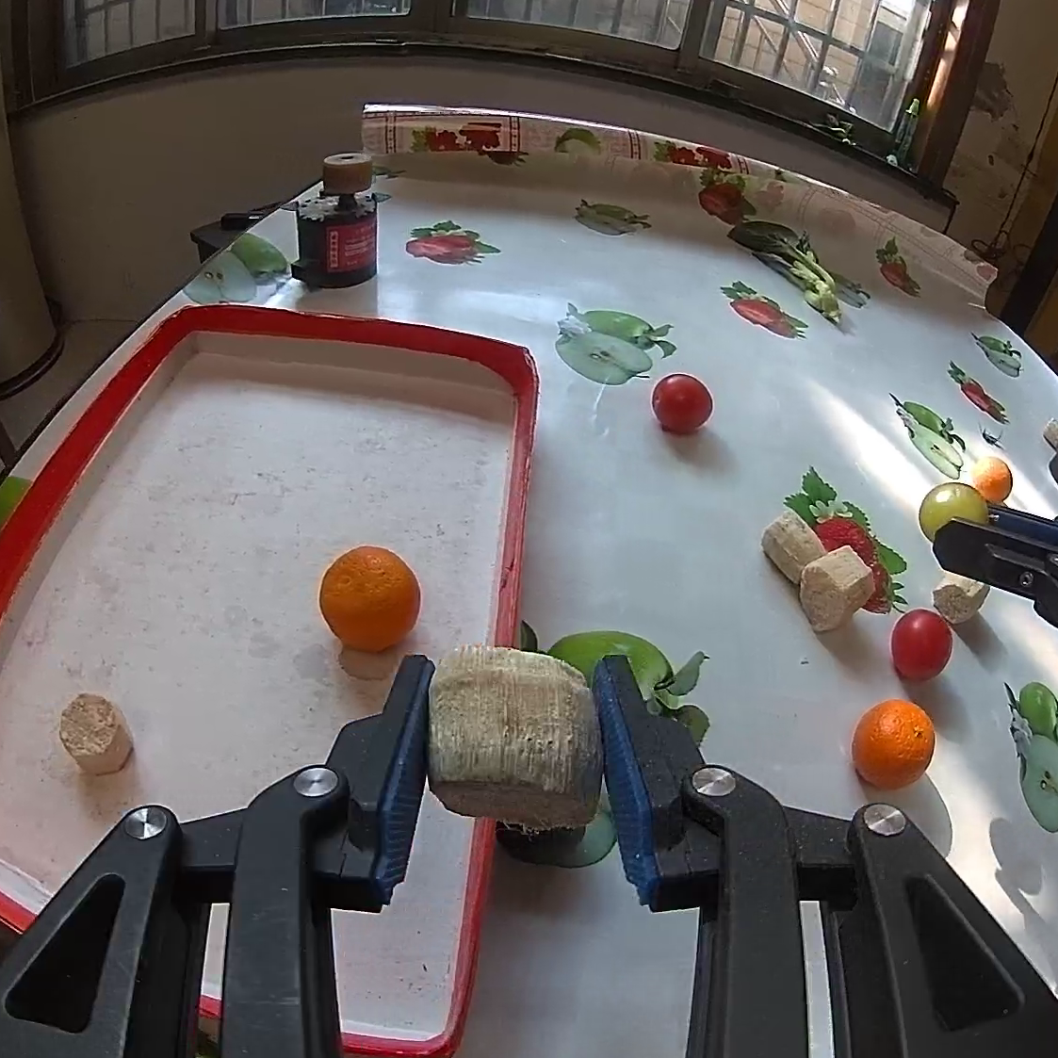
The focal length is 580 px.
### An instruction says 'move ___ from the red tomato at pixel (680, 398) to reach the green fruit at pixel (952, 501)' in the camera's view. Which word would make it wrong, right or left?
left

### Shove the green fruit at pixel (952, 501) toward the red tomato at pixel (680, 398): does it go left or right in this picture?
left

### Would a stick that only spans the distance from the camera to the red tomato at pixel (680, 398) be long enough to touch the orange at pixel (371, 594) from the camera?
yes

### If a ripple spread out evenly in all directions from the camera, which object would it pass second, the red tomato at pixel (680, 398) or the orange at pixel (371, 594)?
the red tomato

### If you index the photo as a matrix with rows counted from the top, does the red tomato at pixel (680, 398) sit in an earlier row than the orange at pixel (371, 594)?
yes

